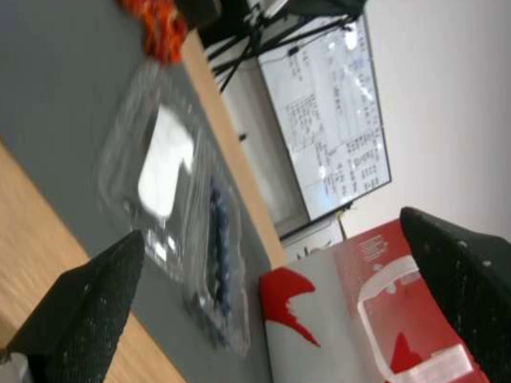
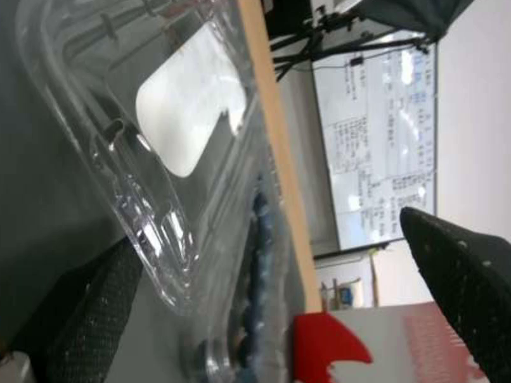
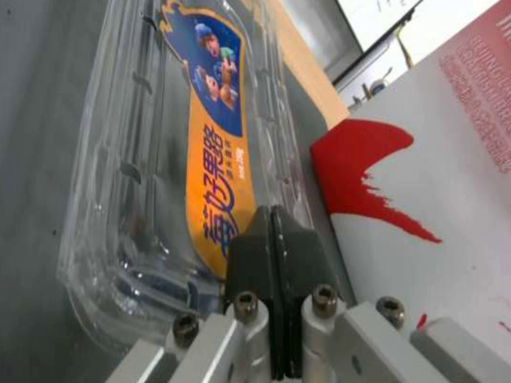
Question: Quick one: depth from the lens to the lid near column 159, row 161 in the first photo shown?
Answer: 0.27 meters.

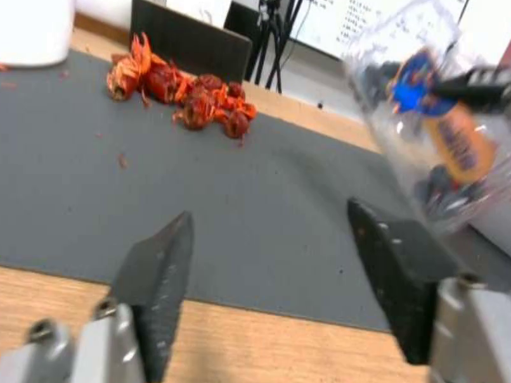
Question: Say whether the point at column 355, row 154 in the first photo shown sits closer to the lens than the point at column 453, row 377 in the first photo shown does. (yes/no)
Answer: No.

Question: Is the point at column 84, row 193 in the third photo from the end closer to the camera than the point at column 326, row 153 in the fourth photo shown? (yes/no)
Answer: Yes.

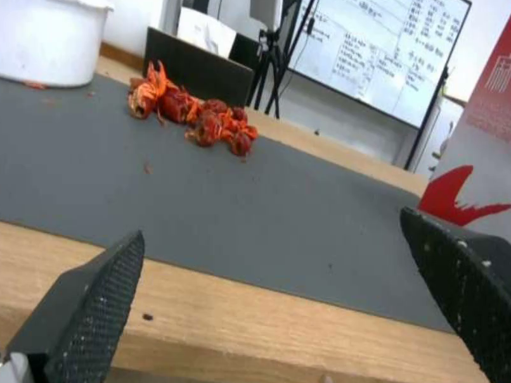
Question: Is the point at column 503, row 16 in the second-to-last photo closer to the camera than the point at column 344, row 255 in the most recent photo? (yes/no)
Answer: No.

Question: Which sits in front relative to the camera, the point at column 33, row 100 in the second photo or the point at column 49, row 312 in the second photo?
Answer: The point at column 49, row 312 in the second photo.

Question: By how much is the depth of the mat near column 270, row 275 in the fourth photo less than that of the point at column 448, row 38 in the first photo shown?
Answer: 2.43 meters.

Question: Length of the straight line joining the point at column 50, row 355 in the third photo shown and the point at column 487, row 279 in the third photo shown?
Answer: 0.27 meters.

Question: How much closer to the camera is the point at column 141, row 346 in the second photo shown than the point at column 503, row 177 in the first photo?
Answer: 3.22 meters.

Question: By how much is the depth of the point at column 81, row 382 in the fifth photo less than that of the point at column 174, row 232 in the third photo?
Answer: 0.07 meters.

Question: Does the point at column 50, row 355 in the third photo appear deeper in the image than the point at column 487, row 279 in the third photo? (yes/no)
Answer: No.

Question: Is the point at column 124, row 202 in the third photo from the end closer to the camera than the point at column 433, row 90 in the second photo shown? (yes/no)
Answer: Yes.

